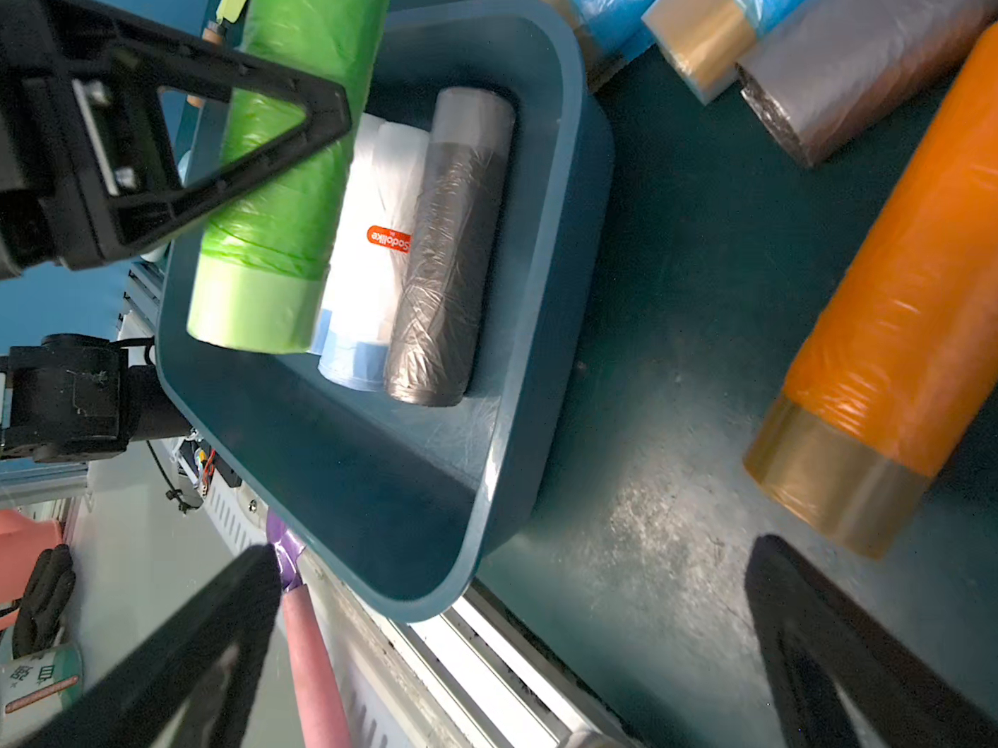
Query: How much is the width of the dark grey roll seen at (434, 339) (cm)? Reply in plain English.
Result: The real width of the dark grey roll seen at (434, 339) is roughly 4.2 cm.
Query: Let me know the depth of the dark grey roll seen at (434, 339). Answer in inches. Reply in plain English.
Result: The camera sees the dark grey roll seen at (434, 339) at a depth of 9.5 in.
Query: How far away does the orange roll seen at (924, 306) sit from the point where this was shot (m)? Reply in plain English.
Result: Relative to the camera, the orange roll seen at (924, 306) sits at a depth of 0.133 m.
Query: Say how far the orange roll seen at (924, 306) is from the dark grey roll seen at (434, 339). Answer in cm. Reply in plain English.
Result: From the orange roll seen at (924, 306) to the dark grey roll seen at (434, 339) it is 18.6 cm.
